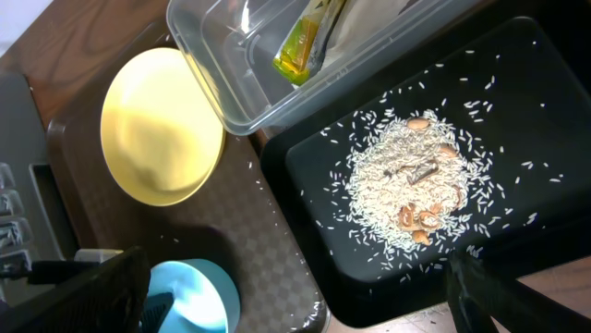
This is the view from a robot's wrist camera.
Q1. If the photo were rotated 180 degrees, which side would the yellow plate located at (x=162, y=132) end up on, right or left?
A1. right

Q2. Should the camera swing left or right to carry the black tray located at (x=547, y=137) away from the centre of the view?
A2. left

